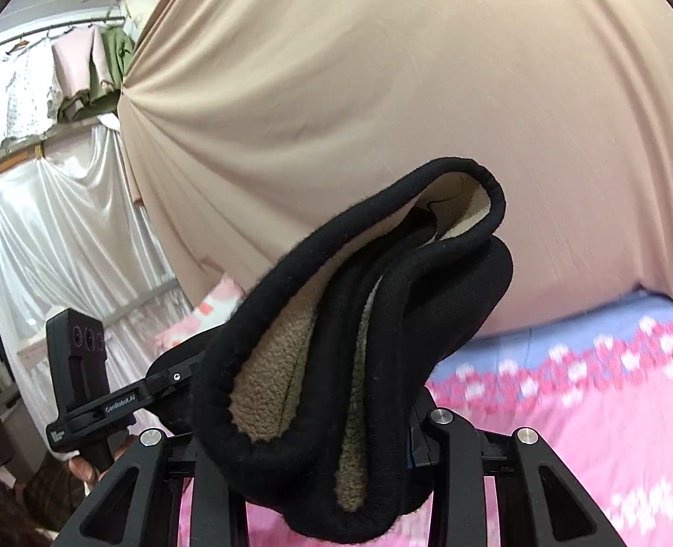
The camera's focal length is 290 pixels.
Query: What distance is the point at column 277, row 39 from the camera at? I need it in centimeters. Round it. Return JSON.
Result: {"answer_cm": 33}
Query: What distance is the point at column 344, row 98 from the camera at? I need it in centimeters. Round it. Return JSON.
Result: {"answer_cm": 34}
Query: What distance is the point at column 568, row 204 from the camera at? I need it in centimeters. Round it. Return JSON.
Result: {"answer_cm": 29}
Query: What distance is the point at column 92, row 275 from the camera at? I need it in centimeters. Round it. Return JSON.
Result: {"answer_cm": 68}
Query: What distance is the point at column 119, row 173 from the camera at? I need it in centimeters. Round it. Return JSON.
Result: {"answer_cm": 77}
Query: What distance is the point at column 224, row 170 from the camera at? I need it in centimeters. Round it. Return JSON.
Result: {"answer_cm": 54}
